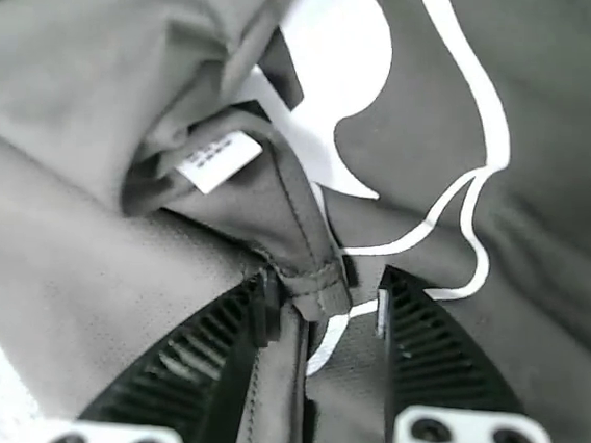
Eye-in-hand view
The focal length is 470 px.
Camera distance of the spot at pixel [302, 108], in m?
Maybe 0.150 meters.
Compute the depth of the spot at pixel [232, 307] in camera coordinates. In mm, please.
Roughly 147 millimeters.
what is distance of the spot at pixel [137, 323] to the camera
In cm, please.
I'd estimate 17.6 centimeters.
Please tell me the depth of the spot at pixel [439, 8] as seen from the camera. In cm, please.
The depth is 10.6 centimeters.
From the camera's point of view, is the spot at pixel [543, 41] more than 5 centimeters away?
Yes
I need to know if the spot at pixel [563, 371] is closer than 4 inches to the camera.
No
